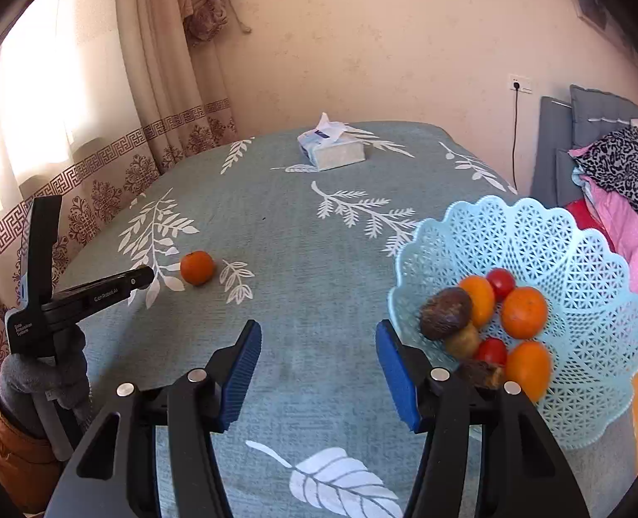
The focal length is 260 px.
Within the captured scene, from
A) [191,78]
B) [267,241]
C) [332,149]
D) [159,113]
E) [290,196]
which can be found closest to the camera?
[267,241]

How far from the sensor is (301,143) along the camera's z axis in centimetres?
46.6

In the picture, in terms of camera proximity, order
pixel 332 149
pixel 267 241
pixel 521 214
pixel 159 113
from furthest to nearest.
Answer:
pixel 159 113
pixel 332 149
pixel 267 241
pixel 521 214

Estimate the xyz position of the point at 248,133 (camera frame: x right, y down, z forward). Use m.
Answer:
(-0.360, -0.643, 1.172)

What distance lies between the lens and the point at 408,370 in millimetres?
79

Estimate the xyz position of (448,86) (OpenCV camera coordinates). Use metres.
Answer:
(0.633, -0.841, 0.921)

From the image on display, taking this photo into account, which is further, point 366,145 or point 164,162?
point 164,162

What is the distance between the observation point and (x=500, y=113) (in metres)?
0.942

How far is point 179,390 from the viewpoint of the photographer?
6.4cm

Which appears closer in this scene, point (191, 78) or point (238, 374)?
point (238, 374)

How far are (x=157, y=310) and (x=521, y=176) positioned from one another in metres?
1.766

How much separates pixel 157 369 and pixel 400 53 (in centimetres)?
135.5

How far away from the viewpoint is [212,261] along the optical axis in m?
0.267

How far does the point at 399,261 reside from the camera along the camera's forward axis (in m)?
0.171

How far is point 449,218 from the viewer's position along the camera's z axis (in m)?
0.200

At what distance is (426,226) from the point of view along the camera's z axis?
192mm

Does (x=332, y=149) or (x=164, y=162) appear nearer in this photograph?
(x=332, y=149)

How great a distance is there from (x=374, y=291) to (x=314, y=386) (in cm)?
9.7

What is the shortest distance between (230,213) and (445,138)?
0.482 meters

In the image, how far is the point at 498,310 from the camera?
0.545 feet

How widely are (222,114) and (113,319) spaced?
1129mm

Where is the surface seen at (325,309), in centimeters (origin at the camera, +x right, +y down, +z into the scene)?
(0.6, 4.2, 21.2)

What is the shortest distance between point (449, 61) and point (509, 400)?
138.5cm
